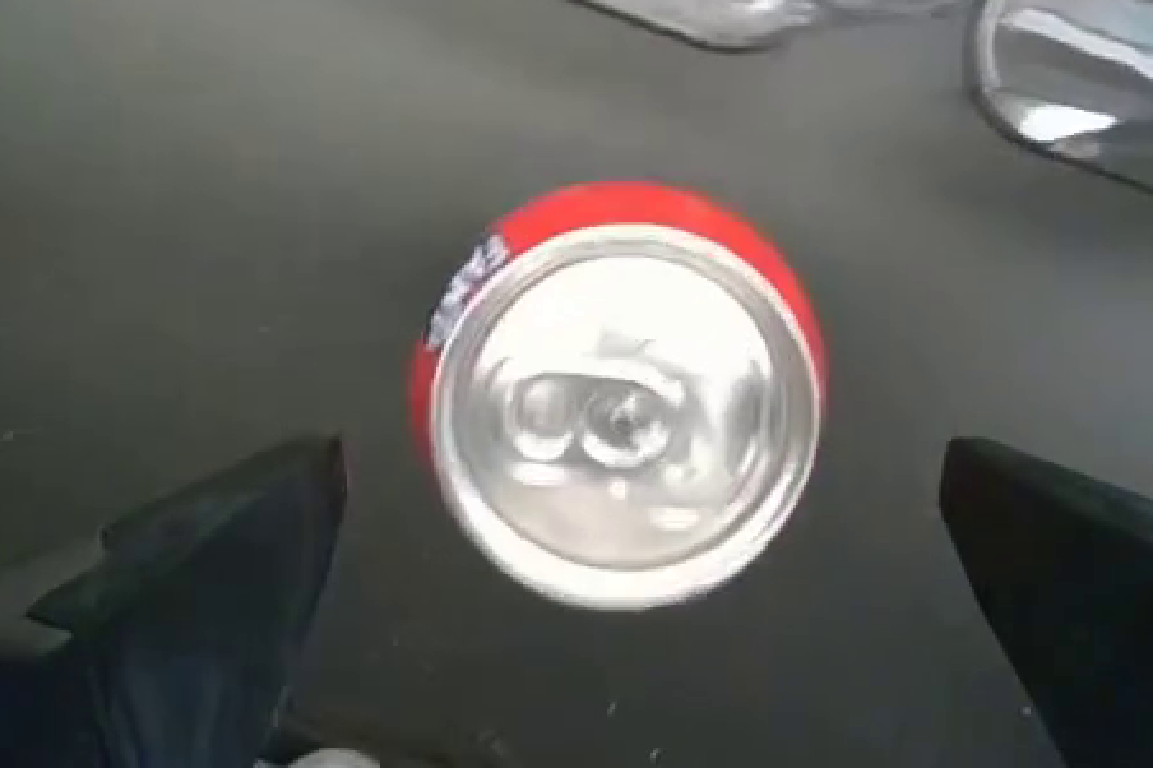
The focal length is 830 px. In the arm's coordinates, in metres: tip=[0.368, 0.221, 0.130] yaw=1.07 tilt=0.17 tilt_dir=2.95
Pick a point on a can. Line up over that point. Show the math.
Can: pixel (618, 371)
Where the gripper would land: (644, 432)
Gap right in the image ≈ -0.004 m
Gap up in the image ≈ 0.009 m
Image right, in the arm's axes = (cos(yaw), sin(yaw)) = (cos(1.07), sin(1.07)) = (0.480, 0.877)
Image up, in the arm's axes = (-sin(yaw), cos(yaw)) = (-0.877, 0.480)
Move = gap right × image right + gap up × image up = -0.004 × (0.480, 0.877) + 0.009 × (-0.877, 0.480) = (-0.010, 0.001) m
New position = tip + move = (0.368, 0.221) + (-0.010, 0.001) = (0.358, 0.222) m
Length of the move = √((-0.010)² + 0.001²) = 0.010 m
Lined up to begin with (within 0.02 m)? 0.010 < 0.02, so yes
